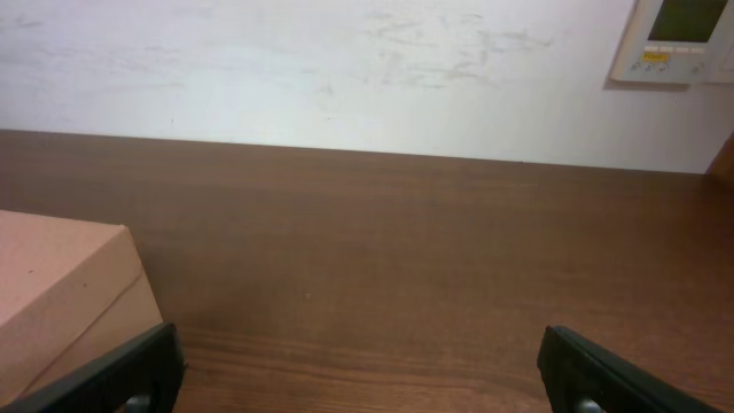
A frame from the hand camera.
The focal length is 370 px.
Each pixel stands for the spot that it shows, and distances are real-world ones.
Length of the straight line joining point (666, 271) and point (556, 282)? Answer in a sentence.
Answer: Measured point to point, point (666, 271) and point (556, 282) are 13.2 centimeters apart.
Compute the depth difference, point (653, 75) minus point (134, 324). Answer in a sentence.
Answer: The depth of point (653, 75) exceeds that of point (134, 324) by 27.0 centimeters.
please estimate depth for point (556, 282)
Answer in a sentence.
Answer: Point (556, 282) appears at a camera distance of 37.0 centimeters.
